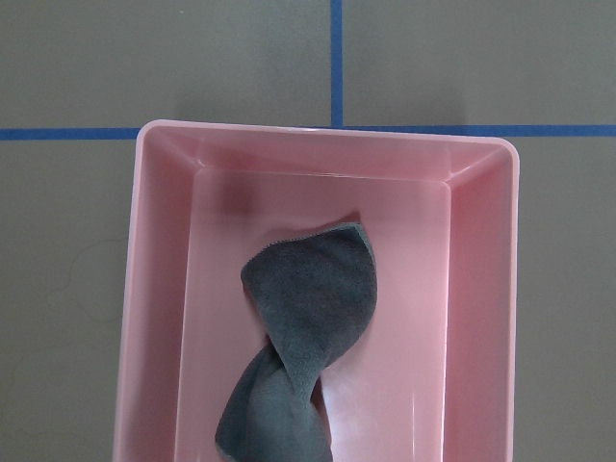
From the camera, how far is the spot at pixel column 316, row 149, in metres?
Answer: 0.319 m
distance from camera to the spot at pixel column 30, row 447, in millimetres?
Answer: 377 mm
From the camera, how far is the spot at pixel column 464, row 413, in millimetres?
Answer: 340 mm
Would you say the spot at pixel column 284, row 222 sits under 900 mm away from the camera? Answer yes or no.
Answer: yes
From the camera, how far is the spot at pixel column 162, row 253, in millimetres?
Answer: 328 mm
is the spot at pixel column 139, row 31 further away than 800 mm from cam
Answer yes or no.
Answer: no
